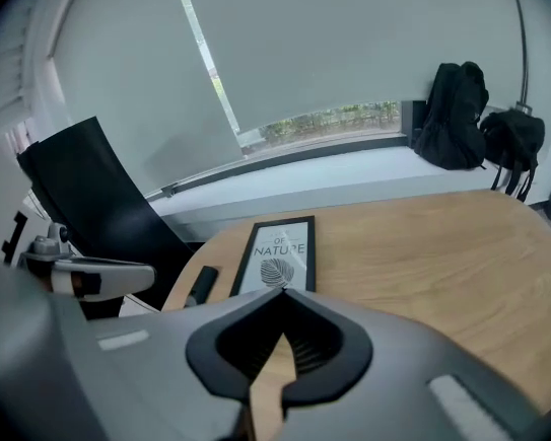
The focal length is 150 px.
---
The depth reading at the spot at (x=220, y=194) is 798mm.
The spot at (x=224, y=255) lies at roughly 359mm from the camera.
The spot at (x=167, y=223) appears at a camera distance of 930mm.
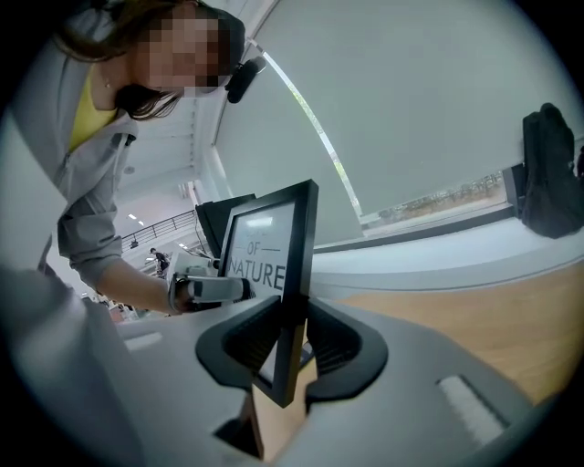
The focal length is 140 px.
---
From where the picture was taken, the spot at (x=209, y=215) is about 682mm away.
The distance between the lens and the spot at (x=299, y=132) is 798mm.
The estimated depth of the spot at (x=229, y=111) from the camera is 1278mm.
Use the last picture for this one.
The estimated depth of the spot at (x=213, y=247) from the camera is 680mm.
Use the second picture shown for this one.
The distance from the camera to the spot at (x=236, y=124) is 1262mm.
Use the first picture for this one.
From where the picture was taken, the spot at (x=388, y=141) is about 618mm away.
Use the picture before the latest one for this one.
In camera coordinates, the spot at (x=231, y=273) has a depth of 316mm.
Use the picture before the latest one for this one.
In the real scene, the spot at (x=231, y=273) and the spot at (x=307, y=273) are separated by 163mm, point to point.
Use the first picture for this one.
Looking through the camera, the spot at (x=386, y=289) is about 191mm away.
